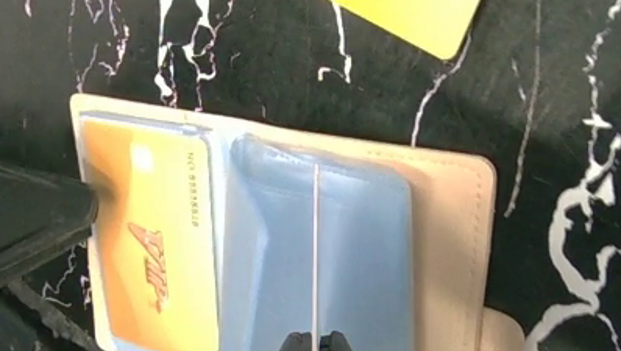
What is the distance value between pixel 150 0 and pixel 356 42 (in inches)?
2.93

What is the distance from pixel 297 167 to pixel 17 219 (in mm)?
95

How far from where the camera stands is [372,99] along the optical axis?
183mm

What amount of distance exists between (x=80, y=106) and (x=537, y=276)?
0.546 feet

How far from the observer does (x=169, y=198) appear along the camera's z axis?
0.222m

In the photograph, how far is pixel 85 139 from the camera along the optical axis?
23.8 cm

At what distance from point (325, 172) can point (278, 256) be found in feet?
0.097

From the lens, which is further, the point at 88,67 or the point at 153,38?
the point at 88,67

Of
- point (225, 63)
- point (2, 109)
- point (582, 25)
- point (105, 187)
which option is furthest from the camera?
point (2, 109)

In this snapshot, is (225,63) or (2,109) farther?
(2,109)

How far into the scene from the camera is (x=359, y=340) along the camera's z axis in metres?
0.181

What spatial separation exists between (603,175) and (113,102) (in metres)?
0.161

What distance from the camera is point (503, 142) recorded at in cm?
16.5

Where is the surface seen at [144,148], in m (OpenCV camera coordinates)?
(-0.054, -0.008, 0.223)

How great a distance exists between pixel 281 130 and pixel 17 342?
218mm

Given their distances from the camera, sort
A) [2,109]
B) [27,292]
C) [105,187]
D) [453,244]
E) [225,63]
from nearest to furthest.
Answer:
[453,244]
[225,63]
[105,187]
[2,109]
[27,292]

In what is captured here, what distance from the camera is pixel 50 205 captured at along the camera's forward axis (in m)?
0.218

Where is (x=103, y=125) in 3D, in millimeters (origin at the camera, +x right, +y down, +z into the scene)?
(-69, -16, 232)

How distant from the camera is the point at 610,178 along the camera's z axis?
15.3 centimetres

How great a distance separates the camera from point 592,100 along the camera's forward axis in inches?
5.96

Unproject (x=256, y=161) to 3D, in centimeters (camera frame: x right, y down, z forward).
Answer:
(-1.5, -0.4, 19.0)

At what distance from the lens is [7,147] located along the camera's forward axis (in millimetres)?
286

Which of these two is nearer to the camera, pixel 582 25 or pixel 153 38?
pixel 582 25
